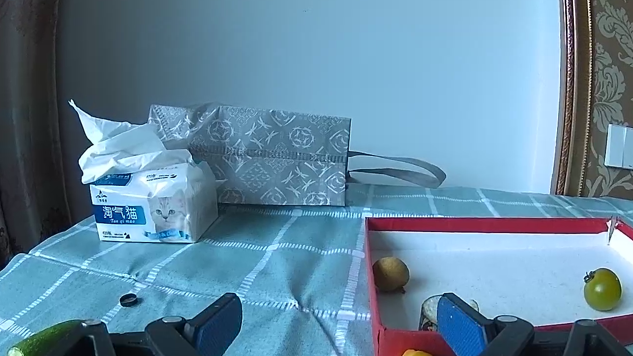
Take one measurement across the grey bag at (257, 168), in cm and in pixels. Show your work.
Real size ≈ 12.4 cm
Edge pixels: (254, 204), (263, 109)
Size in the image = √((263 - 254)² + (204 - 109)²) = 95 px
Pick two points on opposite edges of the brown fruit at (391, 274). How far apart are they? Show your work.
Real size ≈ 2.8 cm
Edge pixels: (389, 256), (393, 292)
Size in the image = √((393 - 389)² + (292 - 256)²) = 36 px
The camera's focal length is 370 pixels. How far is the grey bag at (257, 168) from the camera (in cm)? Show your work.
Depth = focal length · real size / size in the image = 370 · 12.4 / 95 = 48.3 cm
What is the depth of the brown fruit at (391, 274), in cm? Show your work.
Depth = focal length · real size / size in the image = 370 · 2.8 / 36 = 28.8 cm
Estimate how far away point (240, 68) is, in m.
0.74
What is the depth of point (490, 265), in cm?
32.9
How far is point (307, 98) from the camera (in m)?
0.74
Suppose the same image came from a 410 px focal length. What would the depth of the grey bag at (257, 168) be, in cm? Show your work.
Depth = focal length · real size / size in the image = 410 · 12.4 / 95 = 53.5 cm
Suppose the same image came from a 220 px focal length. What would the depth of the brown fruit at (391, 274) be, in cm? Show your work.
Depth = focal length · real size / size in the image = 220 · 2.8 / 36 = 17.1 cm
